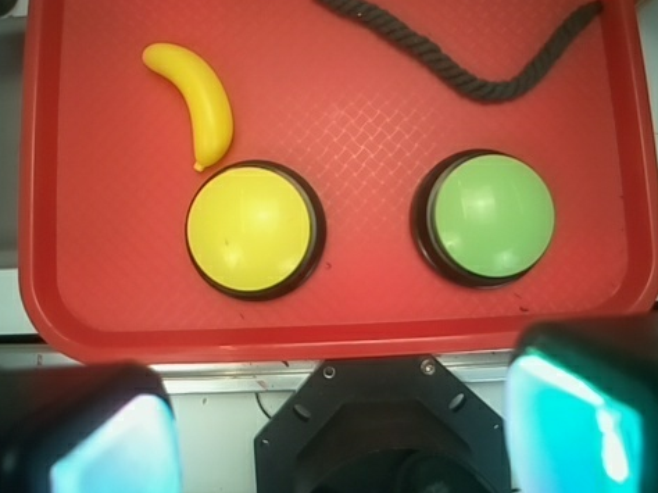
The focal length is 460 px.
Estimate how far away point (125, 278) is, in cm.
29.2
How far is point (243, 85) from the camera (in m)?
0.305
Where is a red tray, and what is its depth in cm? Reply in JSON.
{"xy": [339, 304], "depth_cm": 29.4}
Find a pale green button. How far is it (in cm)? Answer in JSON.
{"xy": [492, 215], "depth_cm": 26.7}
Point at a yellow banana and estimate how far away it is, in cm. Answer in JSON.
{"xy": [199, 97], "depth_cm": 28.5}
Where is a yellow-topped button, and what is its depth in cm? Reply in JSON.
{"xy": [251, 231], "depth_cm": 25.9}
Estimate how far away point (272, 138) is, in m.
0.302
